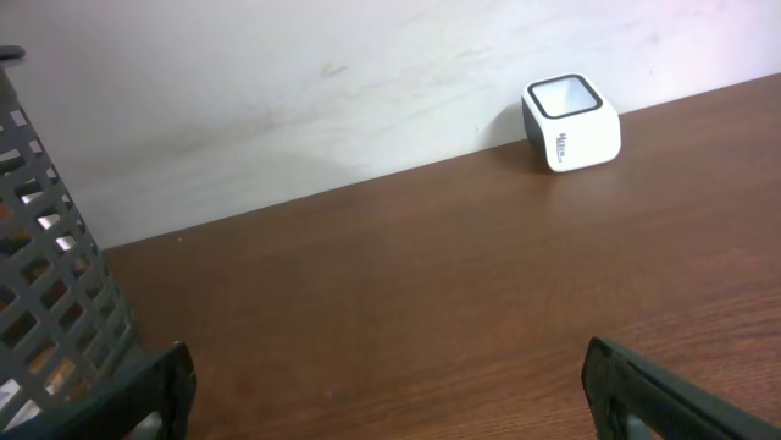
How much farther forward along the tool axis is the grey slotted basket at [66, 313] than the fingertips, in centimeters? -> 18
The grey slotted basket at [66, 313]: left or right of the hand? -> left
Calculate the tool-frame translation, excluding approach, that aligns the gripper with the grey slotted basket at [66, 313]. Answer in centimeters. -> 27 left / 14 down
